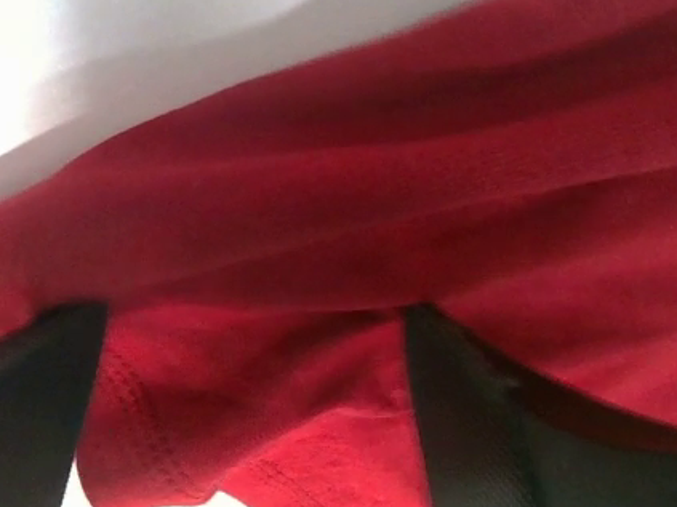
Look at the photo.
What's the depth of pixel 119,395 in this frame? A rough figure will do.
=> Around 14 centimeters.
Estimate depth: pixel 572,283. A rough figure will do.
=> Somewhere near 13 centimeters.
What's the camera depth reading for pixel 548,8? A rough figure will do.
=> The camera is 10 centimeters from pixel 548,8.
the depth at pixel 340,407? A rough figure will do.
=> About 16 centimeters from the camera.
